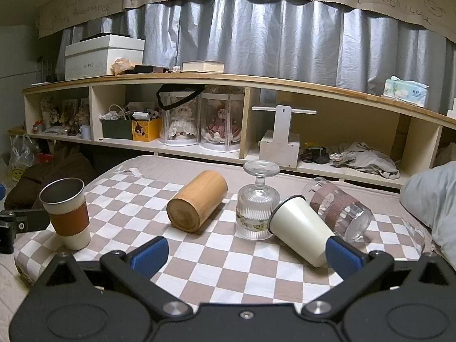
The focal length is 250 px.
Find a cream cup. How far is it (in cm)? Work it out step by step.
Pixel: (297, 231)
Edges: (291, 248), (318, 215)
Span in the image = sqrt((318 - 291)^2 + (248 - 215)^2) = 43 px
Actual span ≈ 6.8 cm
Distance from the camera = focal length * actual span / span in the image = 250 * 6.8 / 43 = 39.5 cm
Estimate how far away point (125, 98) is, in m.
1.12
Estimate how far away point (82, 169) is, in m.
0.88
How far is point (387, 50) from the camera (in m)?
0.88
